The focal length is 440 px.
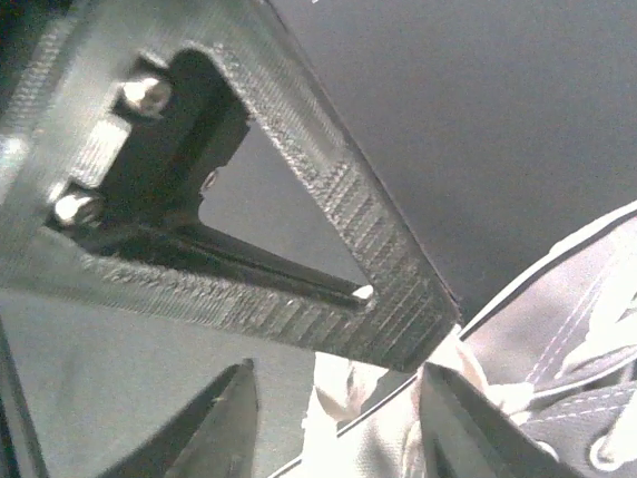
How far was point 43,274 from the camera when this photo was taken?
71mm

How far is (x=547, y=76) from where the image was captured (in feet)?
0.716

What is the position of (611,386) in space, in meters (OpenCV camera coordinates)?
(0.073, 0.037, 0.106)

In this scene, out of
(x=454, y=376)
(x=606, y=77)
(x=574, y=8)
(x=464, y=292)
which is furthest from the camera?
(x=574, y=8)

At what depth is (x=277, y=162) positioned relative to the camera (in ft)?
0.856

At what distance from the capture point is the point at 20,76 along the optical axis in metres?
0.062

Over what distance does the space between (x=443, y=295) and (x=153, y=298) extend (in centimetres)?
5.0

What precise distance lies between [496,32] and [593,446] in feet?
0.729

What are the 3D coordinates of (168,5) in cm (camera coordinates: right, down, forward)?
(-2.0, -3.2, 5.9)

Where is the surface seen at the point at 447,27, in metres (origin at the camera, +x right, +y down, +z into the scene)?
(0.078, -0.128, 0.259)

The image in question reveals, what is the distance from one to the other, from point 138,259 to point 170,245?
0.012 m

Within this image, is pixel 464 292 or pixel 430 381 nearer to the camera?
pixel 430 381

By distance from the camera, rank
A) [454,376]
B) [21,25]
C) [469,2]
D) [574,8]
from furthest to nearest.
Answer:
[469,2], [574,8], [454,376], [21,25]

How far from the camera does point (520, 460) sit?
0.182 ft

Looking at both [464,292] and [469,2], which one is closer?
[464,292]

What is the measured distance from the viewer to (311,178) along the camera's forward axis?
6.9 cm

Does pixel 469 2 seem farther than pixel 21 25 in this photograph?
Yes

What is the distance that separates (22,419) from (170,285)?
0.241 metres

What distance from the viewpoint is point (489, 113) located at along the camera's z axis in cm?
22.1

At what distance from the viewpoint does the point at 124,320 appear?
0.819ft

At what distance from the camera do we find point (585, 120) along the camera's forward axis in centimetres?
20.0

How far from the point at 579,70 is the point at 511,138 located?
51mm
